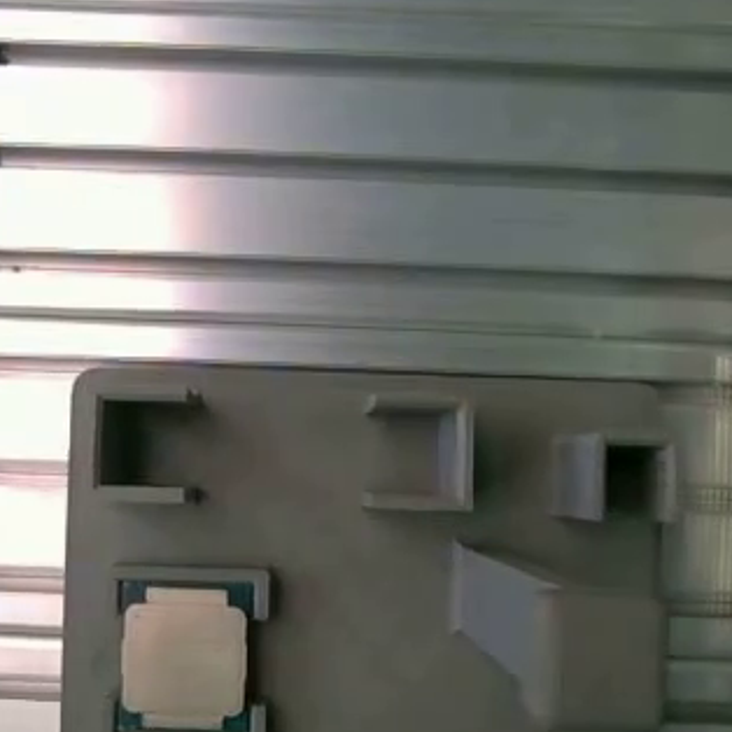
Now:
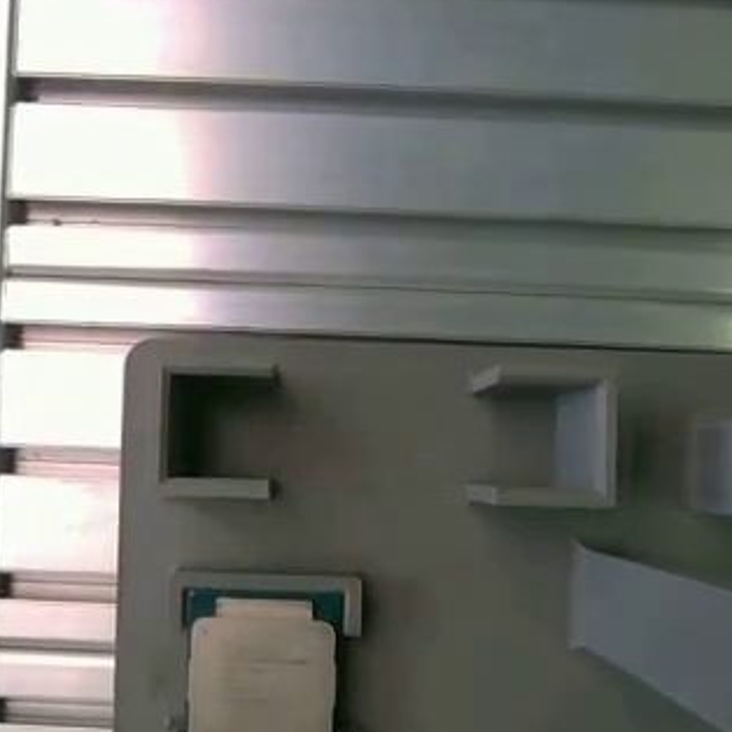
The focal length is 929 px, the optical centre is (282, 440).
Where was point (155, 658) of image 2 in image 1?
[94, 640]
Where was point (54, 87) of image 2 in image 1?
[14, 154]
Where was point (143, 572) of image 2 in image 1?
[85, 567]
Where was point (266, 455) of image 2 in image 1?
[193, 466]
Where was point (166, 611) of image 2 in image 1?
[104, 600]
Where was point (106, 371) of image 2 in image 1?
[57, 395]
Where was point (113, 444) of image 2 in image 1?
[63, 457]
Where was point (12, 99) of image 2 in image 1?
out of view
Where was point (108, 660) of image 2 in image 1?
[57, 643]
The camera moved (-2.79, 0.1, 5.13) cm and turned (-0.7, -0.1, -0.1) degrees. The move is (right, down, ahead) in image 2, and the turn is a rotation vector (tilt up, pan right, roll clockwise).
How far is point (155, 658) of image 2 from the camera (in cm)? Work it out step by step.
In image 1: (94, 640)
Lens distortion: small
With the camera's turn undone = (94, 640) rotated by (0.7, 0.1, 0.1) degrees = (96, 628)
Disparity in x = 96 − 155 = -59 px
Pixels from centre = 96 − 282 = -186 px
Depth = (focal length × move right − pixels from centre × move ahead) ÷ disparity = (929 × (-2.79) − (-186) × 5.13) ÷ (-59) = (-2591.91 − (-954.18)) ÷ (-59) = -1637.73 ÷ (-59) = 27.8 cm
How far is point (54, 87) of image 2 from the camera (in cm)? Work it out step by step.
In image 1: (14, 154)
Lens distortion: small
With the camera's turn undone = (14, 154) rotated by (0.7, 0.1, 0.1) degrees = (15, 141)
Disparity in y = 141 − 87 = 54 px
Pixels from centre = 141 − 440 = -299 px
Depth = (focal length × move down − pixels from centre × move ahead) ÷ disparity = (929 × 0.1 − (-299) × 5.13) ÷ 54 = (92.9 − (-1533.87)) ÷ 54 = 1626.77 ÷ 54 = 30.1 cm
